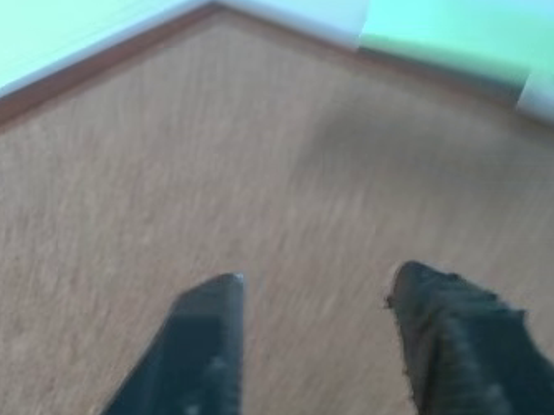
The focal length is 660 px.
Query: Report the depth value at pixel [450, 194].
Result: About 26 centimetres from the camera.
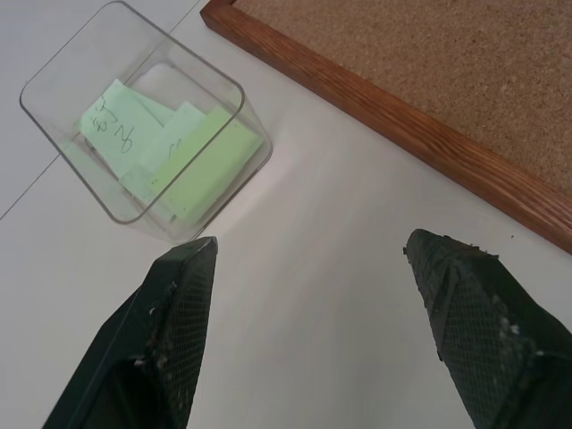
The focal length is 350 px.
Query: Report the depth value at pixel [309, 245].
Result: About 21 centimetres from the camera.
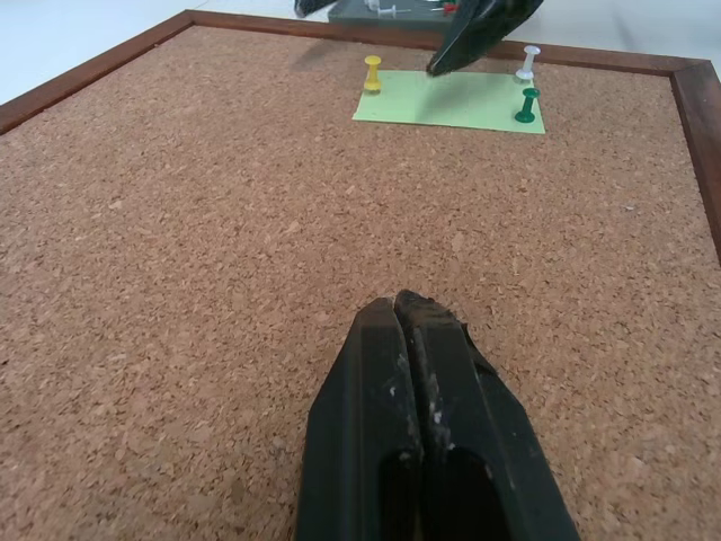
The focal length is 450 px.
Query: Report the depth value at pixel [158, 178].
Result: About 15 centimetres from the camera.
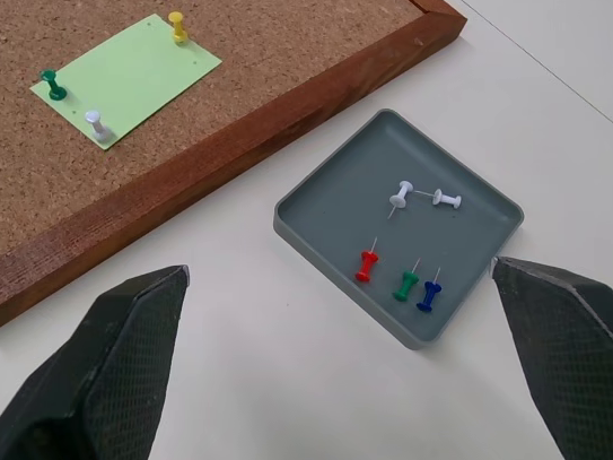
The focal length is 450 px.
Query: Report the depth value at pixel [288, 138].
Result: About 22 centimetres from the camera.
